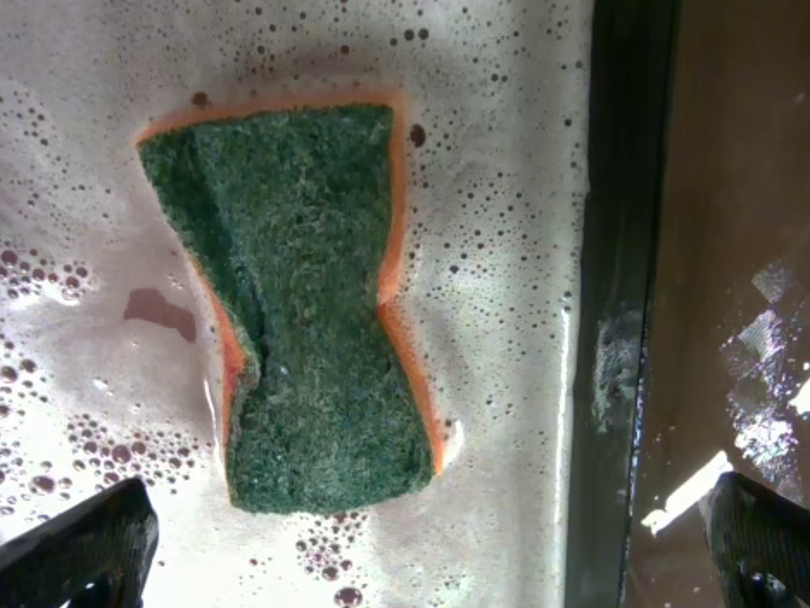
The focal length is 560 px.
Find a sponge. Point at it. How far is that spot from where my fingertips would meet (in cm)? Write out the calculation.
Where the fingertips would meet: at (430, 507), depth ≈ 9.5 cm
Sponge: at (304, 308), depth ≈ 11.6 cm
Forward = object depth - fingertip depth = 11.6 - 9.5 = 2.1 cm
Right of the fingertips ≈ -2.6 cm
Down from the fingertips ≈ -3.4 cm
Distance = √(forward² + right² + down²) = √(2.1² + (-2.6)² + (-3.4)²) = 4.8 cm
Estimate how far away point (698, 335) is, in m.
0.153
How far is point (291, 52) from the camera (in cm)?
11.7
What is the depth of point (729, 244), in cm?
14.5
